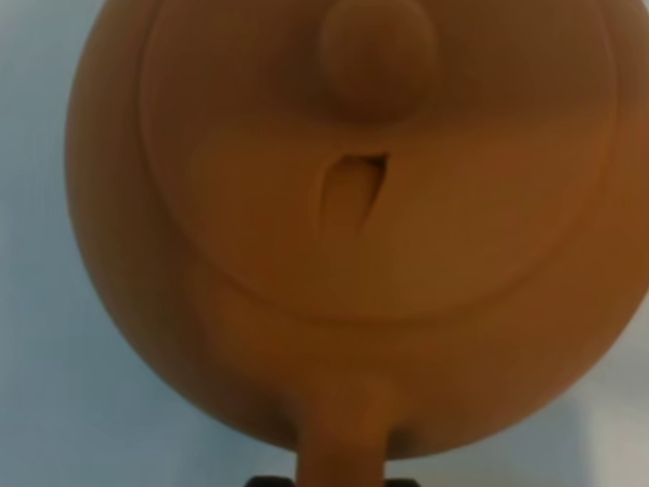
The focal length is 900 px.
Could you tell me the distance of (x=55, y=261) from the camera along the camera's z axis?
0.18m

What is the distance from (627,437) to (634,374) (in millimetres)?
12

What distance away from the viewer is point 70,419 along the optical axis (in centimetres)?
17.4

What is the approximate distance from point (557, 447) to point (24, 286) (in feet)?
0.35

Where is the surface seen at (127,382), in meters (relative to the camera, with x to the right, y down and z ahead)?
(-0.038, 0.027, 0.174)

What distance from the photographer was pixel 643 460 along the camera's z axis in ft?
0.55

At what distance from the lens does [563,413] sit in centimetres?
17.0

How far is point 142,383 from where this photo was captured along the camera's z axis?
17.4cm

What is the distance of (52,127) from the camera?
182mm

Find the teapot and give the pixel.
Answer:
[374,183]

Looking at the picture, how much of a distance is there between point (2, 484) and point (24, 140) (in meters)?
0.07

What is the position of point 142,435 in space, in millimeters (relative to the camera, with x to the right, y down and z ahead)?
(-35, 37, 173)

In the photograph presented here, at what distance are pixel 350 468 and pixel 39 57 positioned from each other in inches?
4.92

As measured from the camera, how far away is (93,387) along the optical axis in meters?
0.17

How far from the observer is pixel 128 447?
17.2 cm
